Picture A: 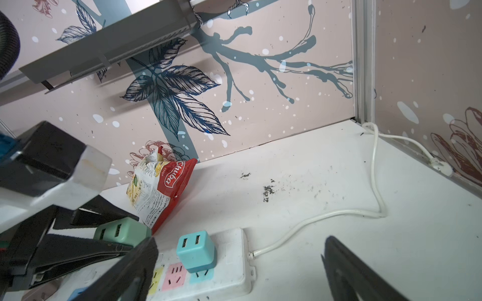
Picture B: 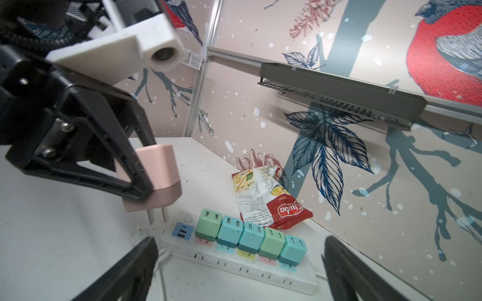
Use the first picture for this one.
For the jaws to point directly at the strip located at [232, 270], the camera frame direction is down.
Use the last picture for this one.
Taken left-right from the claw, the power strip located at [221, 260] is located 30 millimeters to the left.
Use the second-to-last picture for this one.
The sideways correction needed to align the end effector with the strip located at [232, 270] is 9 millimeters to the left.
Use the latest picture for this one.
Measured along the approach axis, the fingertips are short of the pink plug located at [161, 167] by 49 millimeters.
